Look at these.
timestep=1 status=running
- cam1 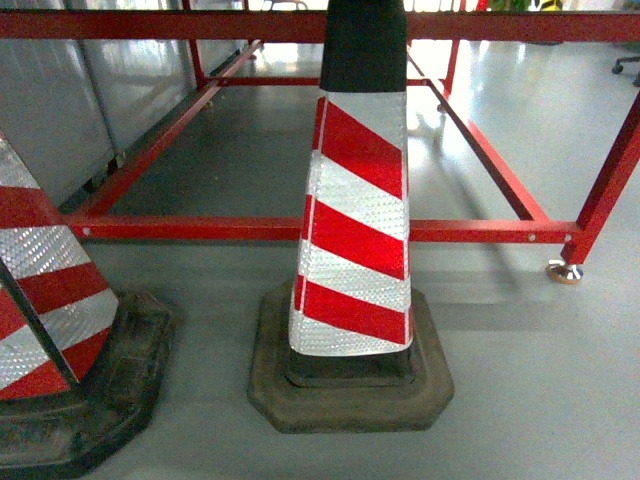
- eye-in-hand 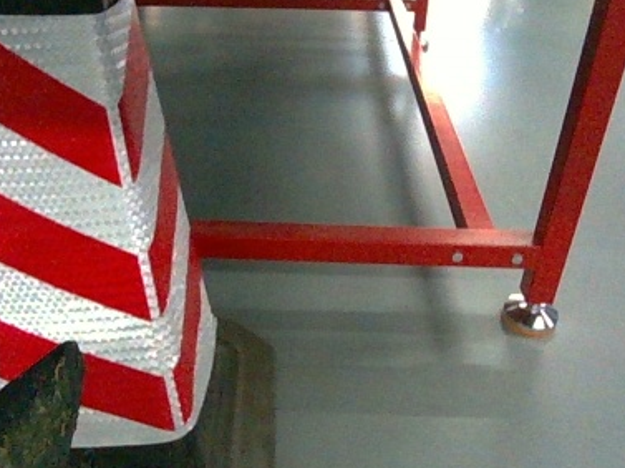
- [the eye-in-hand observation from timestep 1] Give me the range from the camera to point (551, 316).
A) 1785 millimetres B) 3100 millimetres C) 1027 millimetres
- C
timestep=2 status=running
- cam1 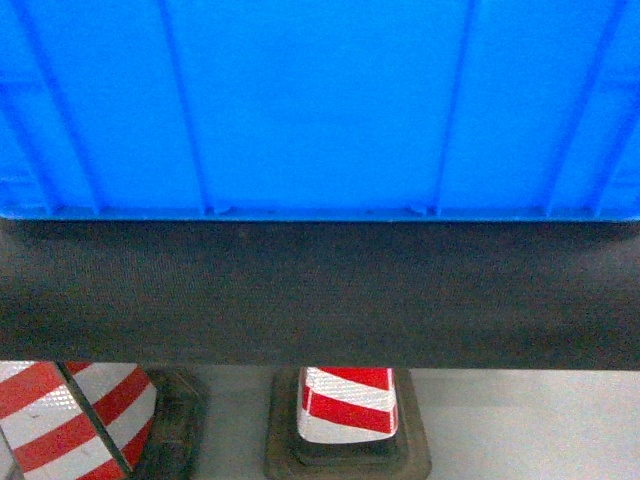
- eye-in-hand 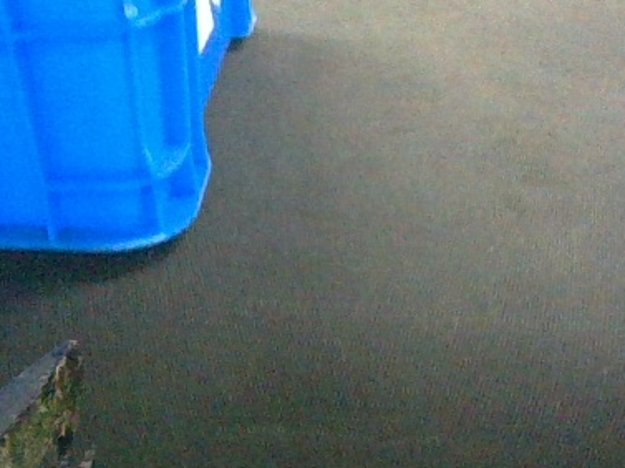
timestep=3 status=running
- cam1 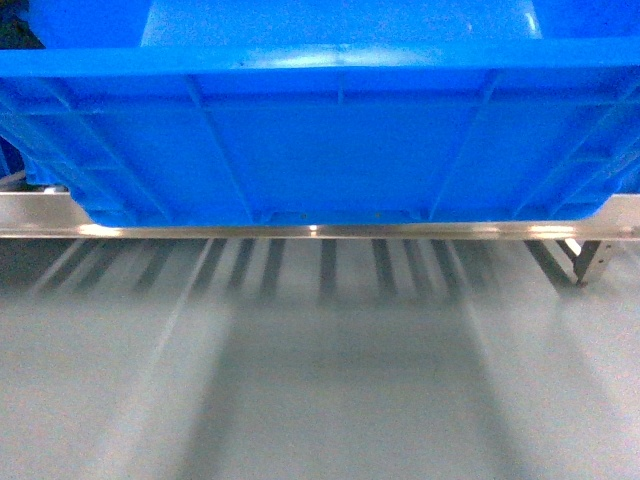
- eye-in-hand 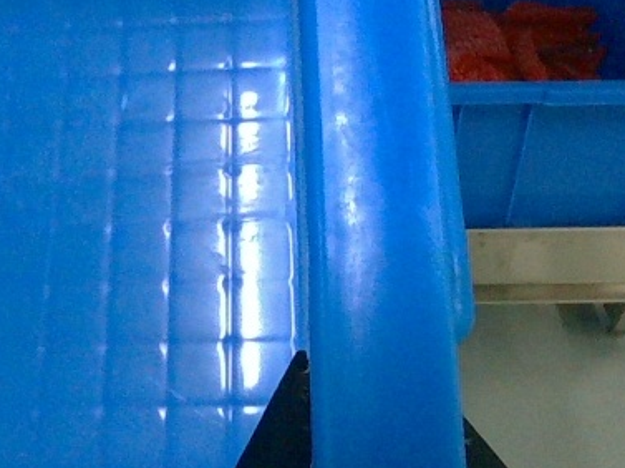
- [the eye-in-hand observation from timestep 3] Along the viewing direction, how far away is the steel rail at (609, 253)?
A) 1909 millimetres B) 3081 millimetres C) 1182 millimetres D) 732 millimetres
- D
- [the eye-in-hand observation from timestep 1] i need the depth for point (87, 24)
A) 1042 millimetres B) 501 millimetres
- B
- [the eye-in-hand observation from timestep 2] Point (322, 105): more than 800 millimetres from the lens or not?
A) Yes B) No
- B
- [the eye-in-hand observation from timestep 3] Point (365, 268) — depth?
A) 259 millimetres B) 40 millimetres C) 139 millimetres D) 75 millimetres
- D
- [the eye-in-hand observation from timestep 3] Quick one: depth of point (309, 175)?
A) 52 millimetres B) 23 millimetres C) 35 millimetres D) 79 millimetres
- D
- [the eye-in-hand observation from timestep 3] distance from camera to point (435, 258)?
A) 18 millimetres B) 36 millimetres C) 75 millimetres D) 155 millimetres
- C
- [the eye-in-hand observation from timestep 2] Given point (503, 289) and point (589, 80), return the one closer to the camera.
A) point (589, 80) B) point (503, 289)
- B
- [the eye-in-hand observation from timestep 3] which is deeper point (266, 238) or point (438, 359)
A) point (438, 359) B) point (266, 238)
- B
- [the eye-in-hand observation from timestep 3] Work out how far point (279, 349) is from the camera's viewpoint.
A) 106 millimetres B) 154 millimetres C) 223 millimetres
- C
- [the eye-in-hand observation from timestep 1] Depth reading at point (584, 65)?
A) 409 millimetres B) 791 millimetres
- B
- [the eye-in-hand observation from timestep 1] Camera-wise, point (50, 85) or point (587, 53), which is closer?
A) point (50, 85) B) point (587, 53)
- A
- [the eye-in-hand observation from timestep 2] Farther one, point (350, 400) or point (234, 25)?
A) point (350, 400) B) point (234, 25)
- B
